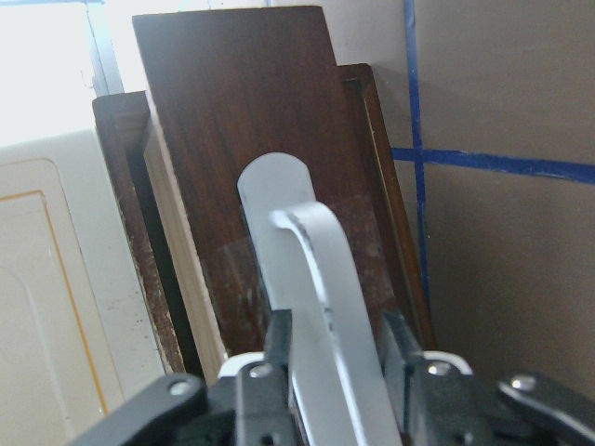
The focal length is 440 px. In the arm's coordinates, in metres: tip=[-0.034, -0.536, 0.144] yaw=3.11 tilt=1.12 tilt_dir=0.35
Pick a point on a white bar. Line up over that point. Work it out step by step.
White bar: at (316, 268)
Where the gripper would land: right of the image
Offset right in the image ≈ 0.002 m
Offset up in the image ≈ 0.031 m
Image right, in the arm's axes = (cos(yaw), sin(yaw)) = (cos(3.11), sin(3.11)) = (-1.000, 0.032)
Image up, in the arm's axes = (-sin(yaw), cos(yaw)) = (-0.032, -1.000)
Move = offset right × image right + offset up × image up = 0.002 × (-1.000, 0.032) + 0.031 × (-0.032, -1.000) = (-0.003, -0.031) m
Goal = tip + move = (-0.034, -0.536) + (-0.003, -0.031) = (-0.037, -0.567) m
Length of the move = √((-0.003)² + (-0.031)²) = 0.031 m
Lined up before the move (within 0.02 m)? 0.031 ≥ 0.02, so no
